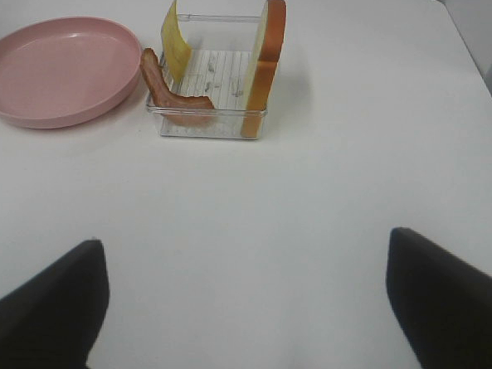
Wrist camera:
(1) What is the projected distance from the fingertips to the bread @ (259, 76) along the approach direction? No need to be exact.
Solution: Around 305 mm.
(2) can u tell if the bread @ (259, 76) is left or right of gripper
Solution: Right.
